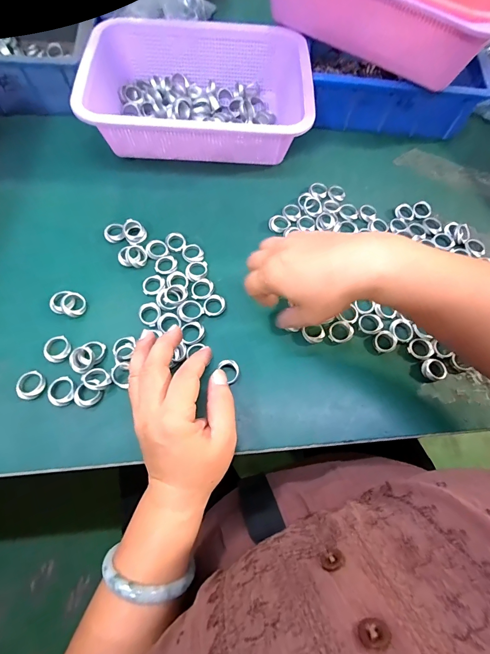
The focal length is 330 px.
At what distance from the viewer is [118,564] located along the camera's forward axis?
0.241 m

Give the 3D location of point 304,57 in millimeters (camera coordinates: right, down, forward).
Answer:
(72, -326, 402)

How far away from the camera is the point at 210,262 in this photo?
14.44 inches

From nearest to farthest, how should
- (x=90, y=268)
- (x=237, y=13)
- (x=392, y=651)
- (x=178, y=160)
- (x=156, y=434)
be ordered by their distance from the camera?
(x=392, y=651) < (x=156, y=434) < (x=90, y=268) < (x=178, y=160) < (x=237, y=13)

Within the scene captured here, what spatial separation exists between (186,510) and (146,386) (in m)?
0.095

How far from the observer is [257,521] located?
0.284 meters

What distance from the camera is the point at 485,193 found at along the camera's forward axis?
0.437 m

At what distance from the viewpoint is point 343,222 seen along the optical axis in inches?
15.56

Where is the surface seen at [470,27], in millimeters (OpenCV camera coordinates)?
(213, -283, 313)

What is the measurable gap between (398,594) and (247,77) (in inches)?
22.18

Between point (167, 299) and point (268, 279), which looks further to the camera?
point (167, 299)

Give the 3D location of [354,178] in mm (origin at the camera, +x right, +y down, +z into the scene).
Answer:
(148, -199, 445)

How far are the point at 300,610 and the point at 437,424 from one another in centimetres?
23.0

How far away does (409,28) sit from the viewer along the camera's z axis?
1.149 ft

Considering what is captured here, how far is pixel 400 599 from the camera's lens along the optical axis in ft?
0.502

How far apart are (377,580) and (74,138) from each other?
529 mm

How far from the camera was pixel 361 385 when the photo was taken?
327 millimetres

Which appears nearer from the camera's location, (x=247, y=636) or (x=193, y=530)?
(x=247, y=636)

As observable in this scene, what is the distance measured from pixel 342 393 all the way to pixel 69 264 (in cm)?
31.6

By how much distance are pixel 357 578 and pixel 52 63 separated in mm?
566

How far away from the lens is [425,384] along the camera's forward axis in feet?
1.076

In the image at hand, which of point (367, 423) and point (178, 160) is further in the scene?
point (178, 160)

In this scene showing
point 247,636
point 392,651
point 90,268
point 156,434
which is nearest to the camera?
point 392,651
